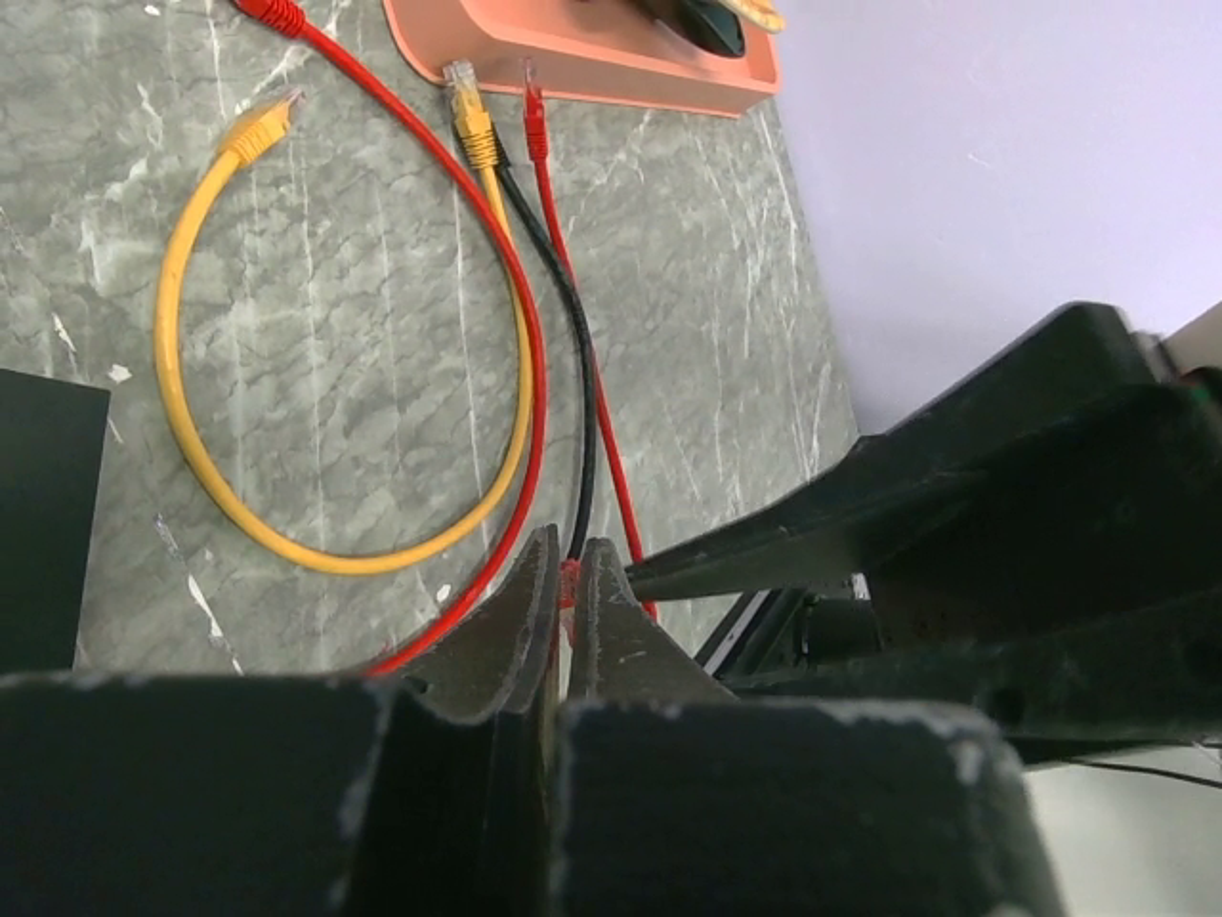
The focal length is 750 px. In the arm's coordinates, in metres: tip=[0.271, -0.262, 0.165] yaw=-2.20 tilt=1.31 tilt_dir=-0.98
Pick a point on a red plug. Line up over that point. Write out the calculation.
Red plug: pixel (531, 100)
Spot straight below the gripper: (221, 586)
Offset right in the picture: about 0.101 m
Offset up in the picture: about 0.239 m
Picture right, in the arm's axes = (cos(yaw), sin(yaw)) = (cos(-2.20), sin(-2.20)) = (-0.589, -0.808)
Picture up, in the arm's axes = (-sin(yaw), cos(yaw)) = (0.808, -0.589)
Move = offset right * picture right + offset up * picture up = 0.101 * (-0.589, -0.808) + 0.239 * (0.808, -0.589) = (0.134, -0.222) m
Target = tip + move = (0.271, -0.262) + (0.134, -0.222) = (0.405, -0.484) m
Distance to move = sqrt(0.134^2 + (-0.222)^2) = 0.259 m
Lined up to begin with (within 0.02 m)? 0.259 >= 0.02, so no
